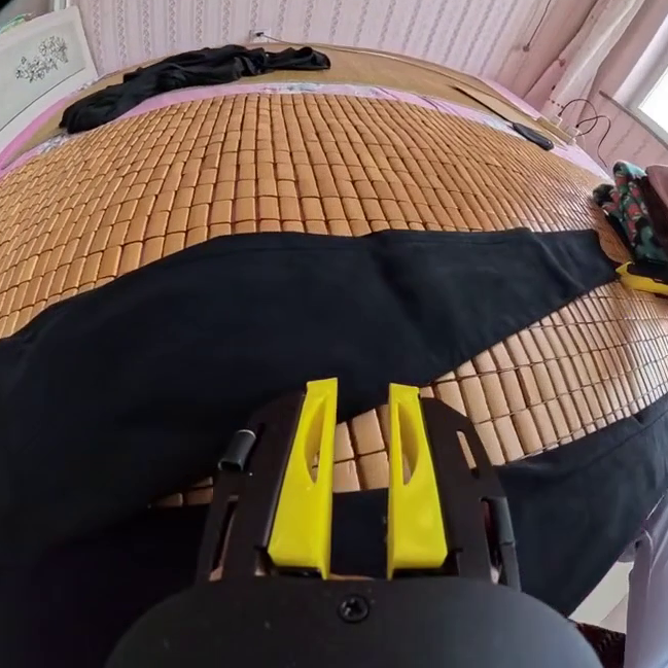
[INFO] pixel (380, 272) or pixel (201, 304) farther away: pixel (380, 272)
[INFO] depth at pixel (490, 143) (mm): 585
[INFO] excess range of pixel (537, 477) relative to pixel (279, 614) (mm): 142
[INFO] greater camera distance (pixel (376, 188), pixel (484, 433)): pixel (376, 188)
